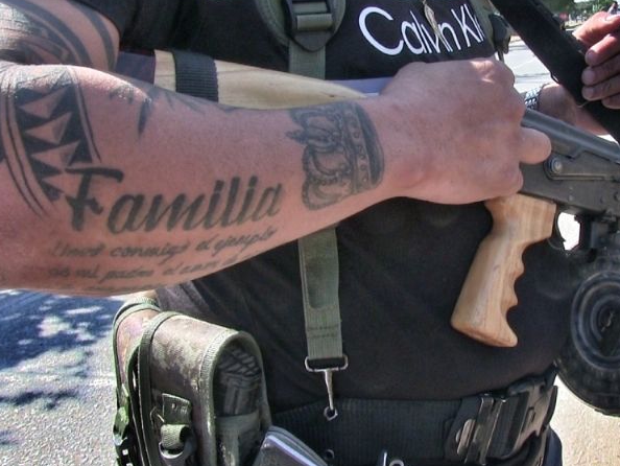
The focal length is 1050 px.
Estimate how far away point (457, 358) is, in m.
0.767
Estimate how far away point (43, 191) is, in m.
0.543
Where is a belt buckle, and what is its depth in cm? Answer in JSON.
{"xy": [504, 420], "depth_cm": 78.7}
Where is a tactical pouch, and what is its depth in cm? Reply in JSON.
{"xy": [186, 399], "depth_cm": 73.7}
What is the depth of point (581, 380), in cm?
87.6
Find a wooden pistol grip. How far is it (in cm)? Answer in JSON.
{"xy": [500, 268], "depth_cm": 78.0}
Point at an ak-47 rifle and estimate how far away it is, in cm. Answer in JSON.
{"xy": [611, 211], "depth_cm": 92.4}
